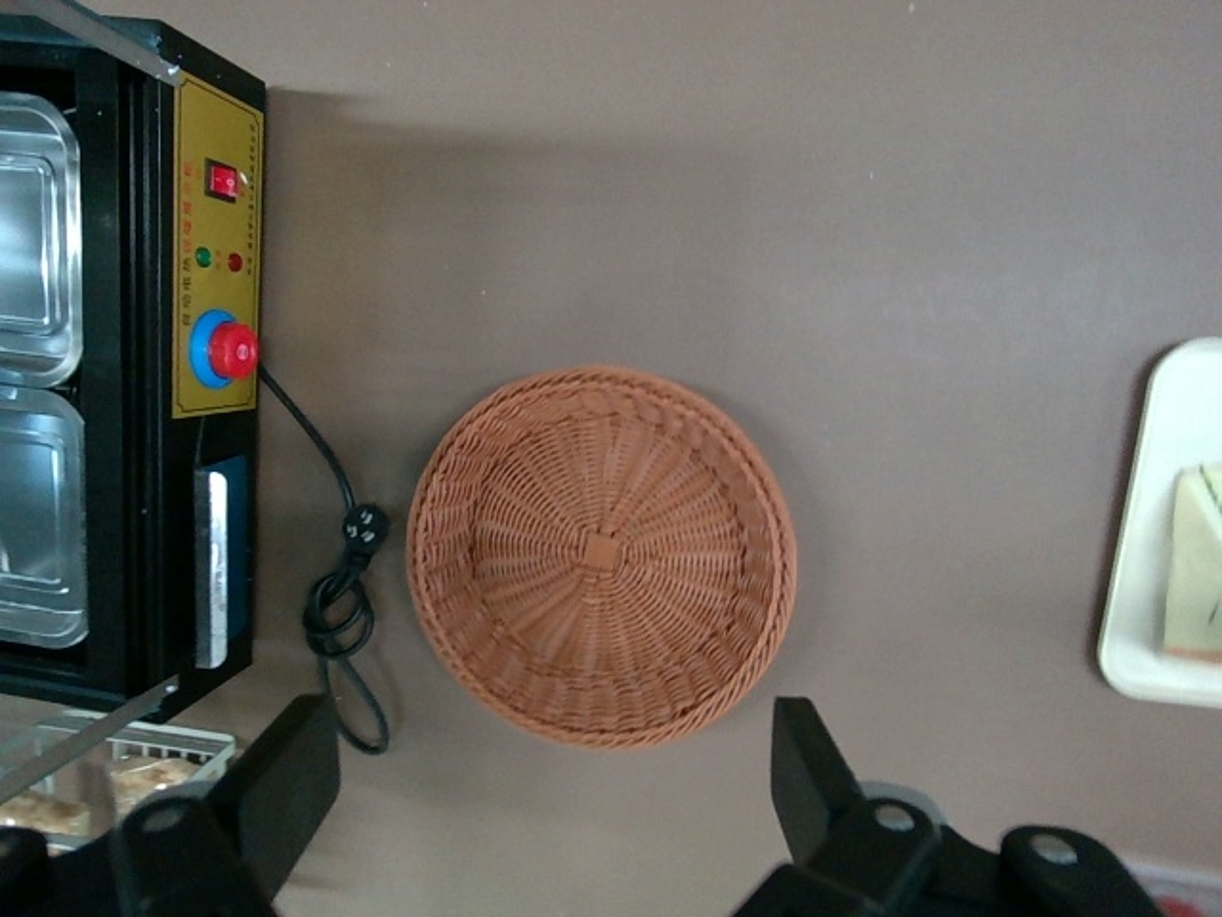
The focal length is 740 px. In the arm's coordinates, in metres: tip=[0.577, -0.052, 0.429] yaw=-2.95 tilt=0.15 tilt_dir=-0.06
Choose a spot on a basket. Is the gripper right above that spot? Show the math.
Basket: pixel (604, 554)
Where the gripper would land: (677, 468)
Error right in the image ~ -0.057 m
Error up in the image ~ -0.069 m
Image right, in the arm's axes = (cos(yaw), sin(yaw)) = (cos(-2.95), sin(-2.95)) = (-0.982, -0.190)
Image up, in the arm's axes = (-sin(yaw), cos(yaw)) = (0.190, -0.982)
Move = error right * image right + error up * image up = -0.057 * (-0.982, -0.190) + (-0.069) * (0.190, -0.982) = (0.043, 0.079) m
New position = tip + move = (0.577, -0.052) + (0.043, 0.079) = (0.620, 0.027) m
Distance to move = sqrt(0.043**2 + 0.079**2) = 0.090 m
Lined up (within 0.02 m)? 0.090 >= 0.02, so no
